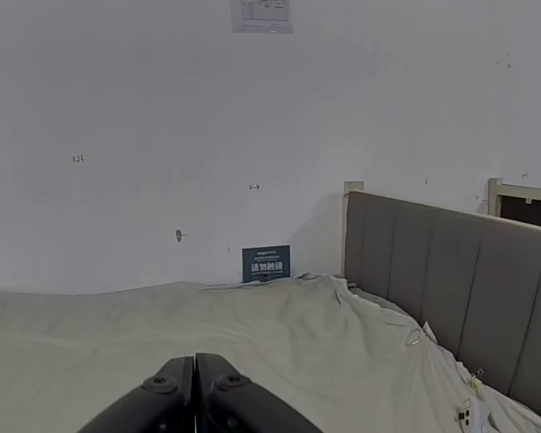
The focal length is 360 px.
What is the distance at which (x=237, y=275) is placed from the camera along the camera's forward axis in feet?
4.19

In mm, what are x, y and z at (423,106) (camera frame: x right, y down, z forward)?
(655, -445, 1382)

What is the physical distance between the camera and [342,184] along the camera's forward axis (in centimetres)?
133.1

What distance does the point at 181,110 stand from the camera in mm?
1143

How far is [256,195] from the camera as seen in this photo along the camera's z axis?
4.108 feet

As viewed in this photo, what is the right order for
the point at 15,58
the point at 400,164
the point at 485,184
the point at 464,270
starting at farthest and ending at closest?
1. the point at 485,184
2. the point at 400,164
3. the point at 15,58
4. the point at 464,270

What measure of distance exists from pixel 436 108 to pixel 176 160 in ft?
3.61

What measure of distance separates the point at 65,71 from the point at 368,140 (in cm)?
113.9

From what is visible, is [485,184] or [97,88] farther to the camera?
[485,184]

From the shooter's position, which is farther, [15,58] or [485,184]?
[485,184]

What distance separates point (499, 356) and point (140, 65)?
49.87 inches

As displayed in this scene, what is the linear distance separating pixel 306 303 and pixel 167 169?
2.063 ft

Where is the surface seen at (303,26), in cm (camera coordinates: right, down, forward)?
(14.7, -69.9, 120.7)

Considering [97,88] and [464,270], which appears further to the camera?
[97,88]

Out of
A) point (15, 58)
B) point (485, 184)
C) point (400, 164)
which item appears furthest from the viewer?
point (485, 184)

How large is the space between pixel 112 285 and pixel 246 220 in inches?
20.93

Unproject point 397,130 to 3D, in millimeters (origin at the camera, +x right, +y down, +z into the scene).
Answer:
(519, -335, 1363)

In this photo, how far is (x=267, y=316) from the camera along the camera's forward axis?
93.1 centimetres

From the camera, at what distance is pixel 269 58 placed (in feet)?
3.92

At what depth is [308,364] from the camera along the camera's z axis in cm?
69.3

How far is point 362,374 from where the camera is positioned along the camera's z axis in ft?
2.10

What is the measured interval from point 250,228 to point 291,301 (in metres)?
0.34

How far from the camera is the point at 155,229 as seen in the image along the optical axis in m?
1.18
